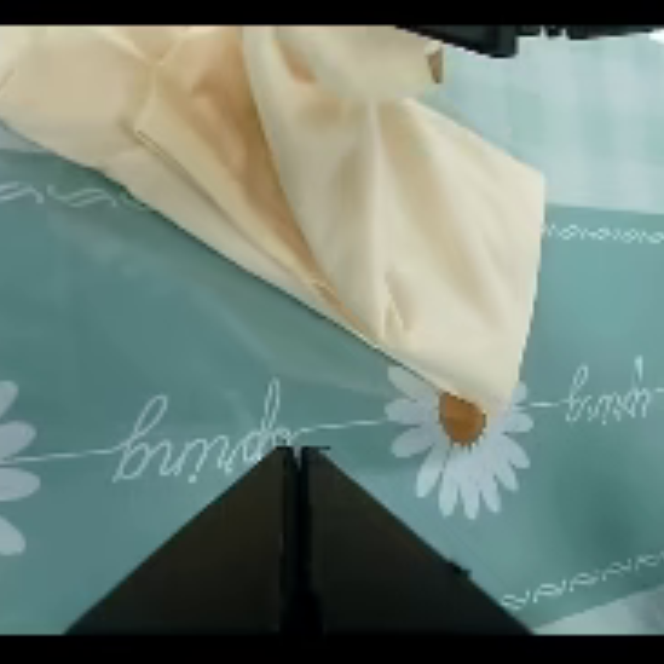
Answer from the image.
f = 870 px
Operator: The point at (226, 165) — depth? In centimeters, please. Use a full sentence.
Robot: Relative to the camera, the point at (226, 165) sits at a depth of 43.3 cm.
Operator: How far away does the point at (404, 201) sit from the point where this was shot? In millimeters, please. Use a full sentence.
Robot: The range from the camera to the point at (404, 201) is 497 mm.
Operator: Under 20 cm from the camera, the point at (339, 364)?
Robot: No
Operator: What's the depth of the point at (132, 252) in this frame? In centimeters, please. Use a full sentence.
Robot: In this image, the depth of the point at (132, 252) is roughly 40.6 cm.
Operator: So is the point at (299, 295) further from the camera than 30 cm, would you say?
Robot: Yes
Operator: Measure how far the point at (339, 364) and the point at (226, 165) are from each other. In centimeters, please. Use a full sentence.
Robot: Measured in 3D, the distance from the point at (339, 364) to the point at (226, 165) is 12.1 cm.
